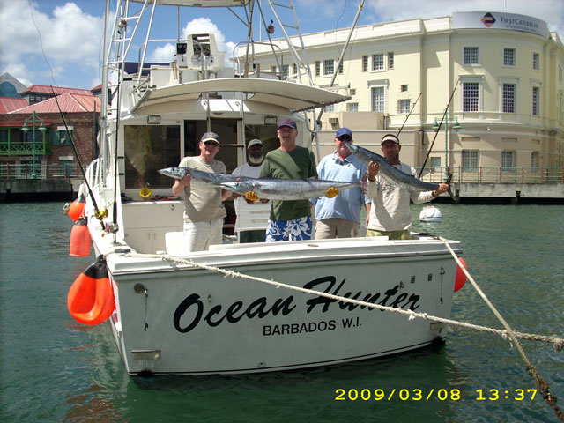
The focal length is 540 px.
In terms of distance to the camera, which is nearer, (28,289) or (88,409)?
(88,409)

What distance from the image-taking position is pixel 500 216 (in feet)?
80.7

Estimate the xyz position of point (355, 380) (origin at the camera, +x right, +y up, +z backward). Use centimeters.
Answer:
(68, -155, -498)

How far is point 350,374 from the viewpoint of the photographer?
200 inches

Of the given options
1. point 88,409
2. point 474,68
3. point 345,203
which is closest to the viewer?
point 88,409

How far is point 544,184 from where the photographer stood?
1299 inches

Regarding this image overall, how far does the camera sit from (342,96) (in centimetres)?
673

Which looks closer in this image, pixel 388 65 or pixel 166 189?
pixel 166 189

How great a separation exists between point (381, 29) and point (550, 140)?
19.7m

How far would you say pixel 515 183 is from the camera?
110ft

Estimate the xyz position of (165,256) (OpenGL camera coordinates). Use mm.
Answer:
(-944, -360, -4383)

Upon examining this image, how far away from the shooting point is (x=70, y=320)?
287 inches

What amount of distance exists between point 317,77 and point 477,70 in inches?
571

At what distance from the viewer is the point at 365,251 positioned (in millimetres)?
4777

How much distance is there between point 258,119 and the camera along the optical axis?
7895mm

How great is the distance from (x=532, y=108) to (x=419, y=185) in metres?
50.8

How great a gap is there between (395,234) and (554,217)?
847 inches

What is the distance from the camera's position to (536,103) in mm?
50531

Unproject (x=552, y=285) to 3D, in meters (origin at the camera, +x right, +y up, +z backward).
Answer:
(4.80, -1.31, -9.63)

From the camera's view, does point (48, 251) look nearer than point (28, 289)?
No

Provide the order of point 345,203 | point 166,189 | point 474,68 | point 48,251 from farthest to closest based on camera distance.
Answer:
point 474,68 > point 48,251 > point 166,189 > point 345,203

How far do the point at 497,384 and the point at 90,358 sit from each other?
4161 millimetres

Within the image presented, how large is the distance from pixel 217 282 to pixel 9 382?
2.43 metres
